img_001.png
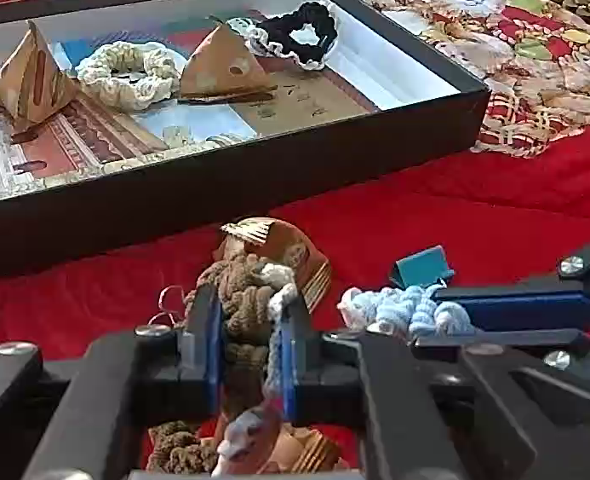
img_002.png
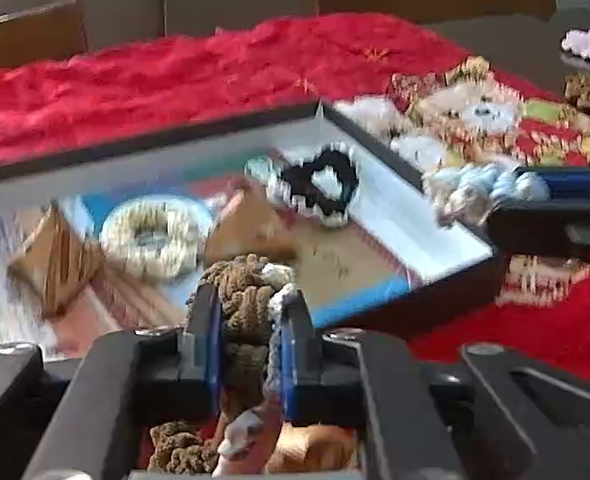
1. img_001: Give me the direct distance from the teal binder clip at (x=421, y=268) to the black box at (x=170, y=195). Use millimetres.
116
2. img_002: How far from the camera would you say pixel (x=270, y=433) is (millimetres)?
135
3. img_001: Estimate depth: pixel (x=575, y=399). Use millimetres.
84
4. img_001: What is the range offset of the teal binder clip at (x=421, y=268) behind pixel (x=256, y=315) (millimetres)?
140
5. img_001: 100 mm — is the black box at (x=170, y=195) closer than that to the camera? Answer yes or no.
no
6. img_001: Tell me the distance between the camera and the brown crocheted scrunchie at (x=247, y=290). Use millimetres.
147
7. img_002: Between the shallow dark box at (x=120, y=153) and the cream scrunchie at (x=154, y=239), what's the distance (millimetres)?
88
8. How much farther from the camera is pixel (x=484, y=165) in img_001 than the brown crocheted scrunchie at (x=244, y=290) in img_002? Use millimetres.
208
